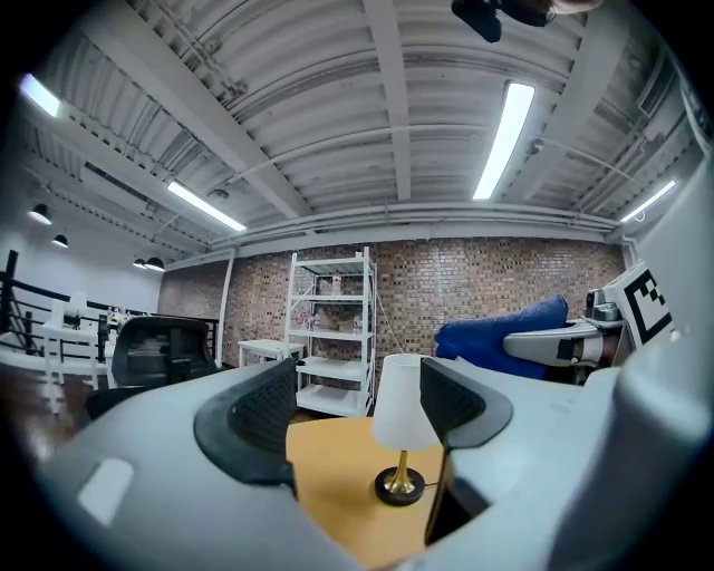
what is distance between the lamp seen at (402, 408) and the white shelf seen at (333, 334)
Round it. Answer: 156 centimeters.
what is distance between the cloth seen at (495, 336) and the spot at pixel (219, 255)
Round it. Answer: 449 centimeters.
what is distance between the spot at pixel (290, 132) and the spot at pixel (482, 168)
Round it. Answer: 183 centimeters.
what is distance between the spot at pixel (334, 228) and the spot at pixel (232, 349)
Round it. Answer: 295 centimeters.
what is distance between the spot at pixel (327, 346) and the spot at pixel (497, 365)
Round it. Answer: 237 centimeters.
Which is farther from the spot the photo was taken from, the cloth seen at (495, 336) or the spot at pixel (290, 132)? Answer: The spot at pixel (290, 132).
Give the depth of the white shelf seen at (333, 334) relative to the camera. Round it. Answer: 175 centimeters.
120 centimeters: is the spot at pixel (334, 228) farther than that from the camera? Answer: Yes.
